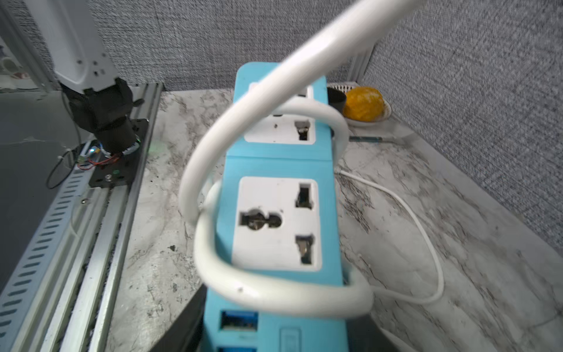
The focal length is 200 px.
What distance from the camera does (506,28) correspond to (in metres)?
0.413

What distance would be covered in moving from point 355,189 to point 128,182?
45.9cm

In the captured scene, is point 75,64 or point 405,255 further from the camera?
point 405,255

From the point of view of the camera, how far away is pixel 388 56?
2.321ft

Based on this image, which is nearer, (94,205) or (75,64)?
(75,64)

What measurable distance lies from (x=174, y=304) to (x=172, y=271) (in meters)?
0.041

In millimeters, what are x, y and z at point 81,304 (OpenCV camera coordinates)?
(-245, 159, 250)

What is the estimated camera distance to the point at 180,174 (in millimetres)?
412

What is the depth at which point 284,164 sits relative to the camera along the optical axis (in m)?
0.082

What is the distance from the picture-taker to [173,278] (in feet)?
0.915

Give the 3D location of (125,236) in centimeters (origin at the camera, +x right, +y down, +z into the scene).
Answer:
(-24.0, 9.9, 31.6)

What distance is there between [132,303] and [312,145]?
31.4 cm

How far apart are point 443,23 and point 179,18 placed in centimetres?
74.4

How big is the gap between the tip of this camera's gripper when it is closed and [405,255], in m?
0.331

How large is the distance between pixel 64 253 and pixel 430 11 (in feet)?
3.135

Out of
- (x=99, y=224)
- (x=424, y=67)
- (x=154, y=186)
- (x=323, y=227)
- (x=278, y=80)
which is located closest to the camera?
(x=278, y=80)

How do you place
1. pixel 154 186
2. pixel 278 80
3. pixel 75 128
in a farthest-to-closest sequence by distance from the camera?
pixel 75 128, pixel 154 186, pixel 278 80

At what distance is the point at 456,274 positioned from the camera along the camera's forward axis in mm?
318

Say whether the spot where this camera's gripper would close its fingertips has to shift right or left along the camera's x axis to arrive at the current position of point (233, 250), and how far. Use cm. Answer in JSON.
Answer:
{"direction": "left", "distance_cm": 2.0}

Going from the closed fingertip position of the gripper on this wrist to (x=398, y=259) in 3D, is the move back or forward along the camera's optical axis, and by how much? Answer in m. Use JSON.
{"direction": "forward", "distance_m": 0.232}

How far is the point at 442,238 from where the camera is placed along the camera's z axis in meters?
0.362

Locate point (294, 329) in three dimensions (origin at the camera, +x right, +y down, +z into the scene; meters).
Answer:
(0.006, 0.046, 0.061)

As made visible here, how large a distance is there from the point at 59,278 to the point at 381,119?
0.721 meters

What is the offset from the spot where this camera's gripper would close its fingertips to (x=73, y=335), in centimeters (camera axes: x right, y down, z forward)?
(-24.0, 12.9, 13.5)

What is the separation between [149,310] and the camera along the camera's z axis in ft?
0.824

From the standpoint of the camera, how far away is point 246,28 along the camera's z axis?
0.649 m

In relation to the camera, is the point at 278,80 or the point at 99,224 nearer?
the point at 278,80
